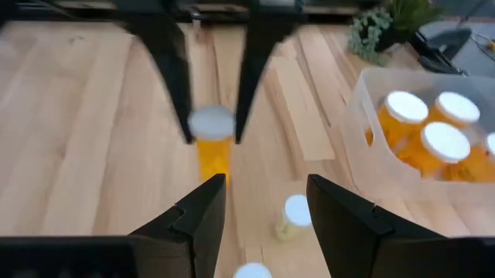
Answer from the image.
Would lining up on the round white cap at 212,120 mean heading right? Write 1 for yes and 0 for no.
0
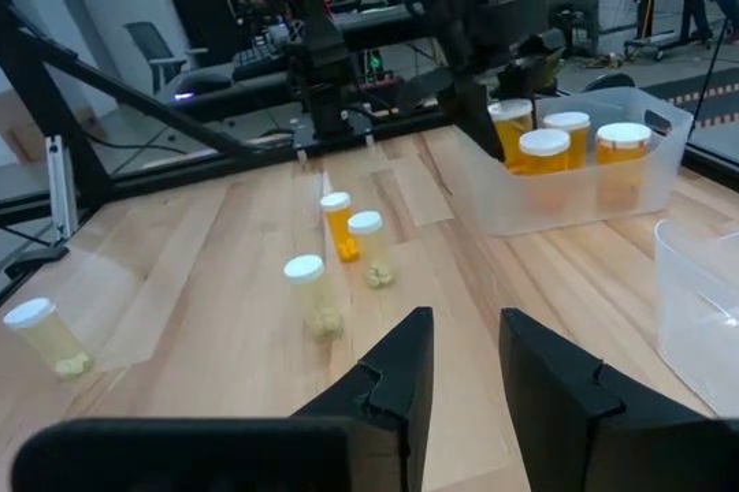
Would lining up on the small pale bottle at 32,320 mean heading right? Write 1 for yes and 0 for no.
0
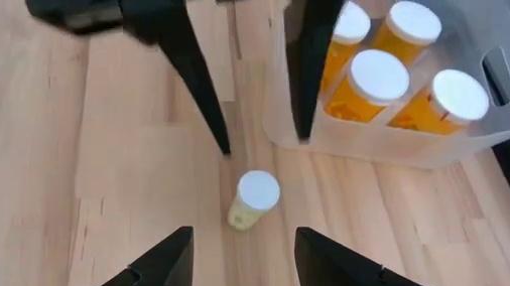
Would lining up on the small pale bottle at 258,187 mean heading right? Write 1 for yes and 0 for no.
1
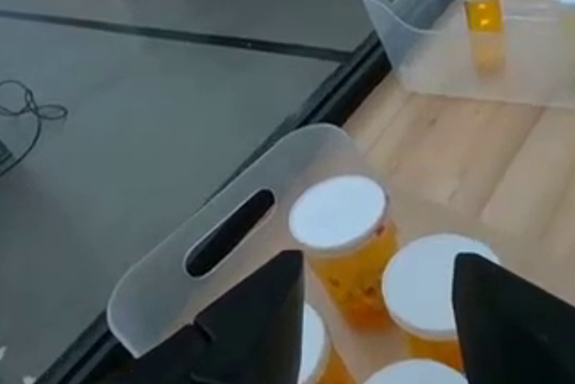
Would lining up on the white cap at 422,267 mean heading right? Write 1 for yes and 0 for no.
1
